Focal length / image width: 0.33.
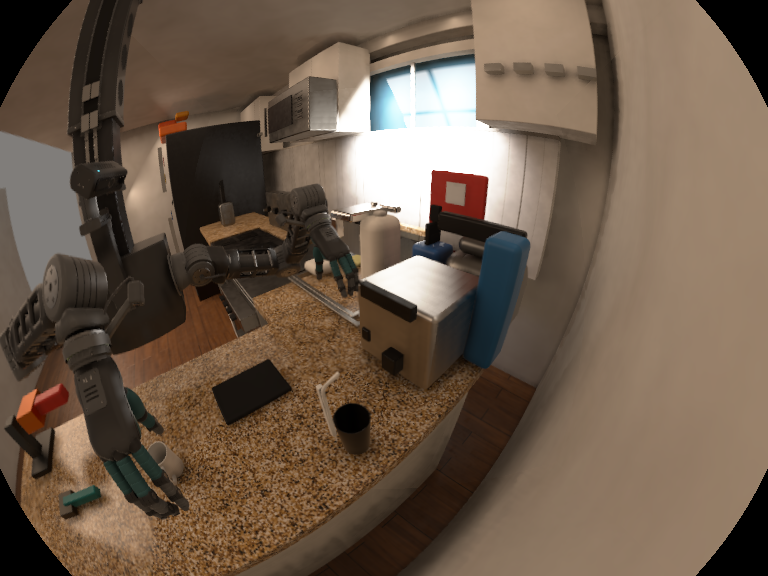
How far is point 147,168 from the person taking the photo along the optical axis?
2.295m

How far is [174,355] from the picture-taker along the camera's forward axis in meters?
1.911

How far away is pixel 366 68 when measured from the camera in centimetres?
152.8

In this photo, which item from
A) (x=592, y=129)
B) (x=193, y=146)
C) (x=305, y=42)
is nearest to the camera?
(x=592, y=129)

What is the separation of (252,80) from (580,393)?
3.493 m

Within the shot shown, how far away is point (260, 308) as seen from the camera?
3.349ft

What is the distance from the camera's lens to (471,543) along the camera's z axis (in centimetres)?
29.0

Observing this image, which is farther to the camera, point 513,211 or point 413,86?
point 413,86

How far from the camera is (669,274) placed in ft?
0.426

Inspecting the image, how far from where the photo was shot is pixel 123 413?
0.406 ft

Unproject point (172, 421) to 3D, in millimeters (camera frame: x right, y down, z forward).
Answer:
(-610, 385, 486)

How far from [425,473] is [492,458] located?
0.554 metres

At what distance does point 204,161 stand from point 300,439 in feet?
10.427

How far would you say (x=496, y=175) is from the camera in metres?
1.253

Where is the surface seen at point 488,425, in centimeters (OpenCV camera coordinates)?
(70.6, 92.8, 145.6)

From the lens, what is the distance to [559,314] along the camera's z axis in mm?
1406

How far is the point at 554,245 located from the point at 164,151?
187.07 inches

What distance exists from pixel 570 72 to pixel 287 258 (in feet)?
4.403

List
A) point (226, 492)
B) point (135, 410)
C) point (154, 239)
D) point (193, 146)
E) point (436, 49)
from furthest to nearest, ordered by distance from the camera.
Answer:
point (193, 146)
point (436, 49)
point (154, 239)
point (226, 492)
point (135, 410)

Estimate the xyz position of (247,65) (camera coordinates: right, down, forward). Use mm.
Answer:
(-1286, -2096, 1509)

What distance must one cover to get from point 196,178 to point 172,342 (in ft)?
6.212

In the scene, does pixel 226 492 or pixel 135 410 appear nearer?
pixel 135 410
